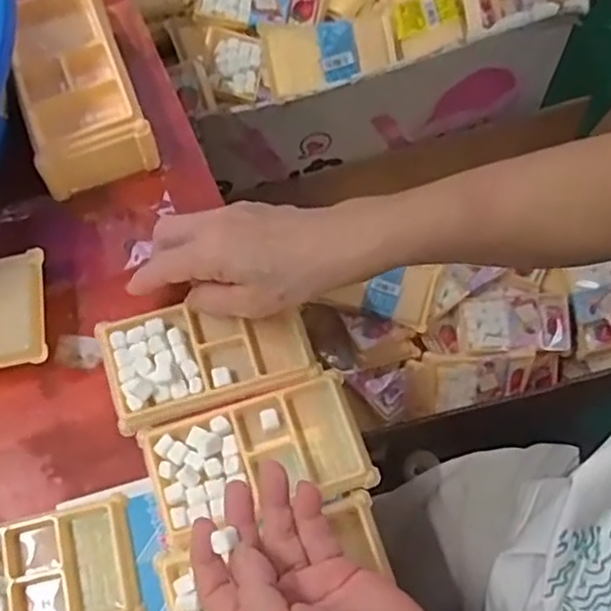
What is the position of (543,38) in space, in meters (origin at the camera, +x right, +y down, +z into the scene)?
(0.243, -0.269, 0.759)

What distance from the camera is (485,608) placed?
449mm

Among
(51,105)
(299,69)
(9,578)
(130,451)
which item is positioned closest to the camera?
(9,578)

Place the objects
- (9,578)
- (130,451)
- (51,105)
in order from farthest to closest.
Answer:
(51,105)
(130,451)
(9,578)

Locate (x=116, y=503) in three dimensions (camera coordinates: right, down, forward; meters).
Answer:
(-0.119, 0.125, 0.419)

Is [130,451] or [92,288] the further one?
[92,288]

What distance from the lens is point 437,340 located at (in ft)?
2.728

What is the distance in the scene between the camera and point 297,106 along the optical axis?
2.361ft

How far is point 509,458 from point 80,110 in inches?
16.47

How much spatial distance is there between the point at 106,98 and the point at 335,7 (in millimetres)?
368

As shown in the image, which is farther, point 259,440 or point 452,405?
point 452,405

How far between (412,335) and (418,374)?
60 mm

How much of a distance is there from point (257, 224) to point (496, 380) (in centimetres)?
45.6

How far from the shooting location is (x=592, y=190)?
417 mm

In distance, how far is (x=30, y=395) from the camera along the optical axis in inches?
17.87

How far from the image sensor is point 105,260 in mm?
502

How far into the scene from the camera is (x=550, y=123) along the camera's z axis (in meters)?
0.861

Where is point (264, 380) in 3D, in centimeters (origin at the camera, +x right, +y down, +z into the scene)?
(-2.7, 5.1, 45.2)

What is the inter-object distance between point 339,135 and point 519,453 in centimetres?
39.9

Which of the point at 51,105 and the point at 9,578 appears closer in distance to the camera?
the point at 9,578

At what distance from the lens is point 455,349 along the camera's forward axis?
0.825 m

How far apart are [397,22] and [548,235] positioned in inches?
16.93

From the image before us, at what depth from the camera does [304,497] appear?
0.370 metres
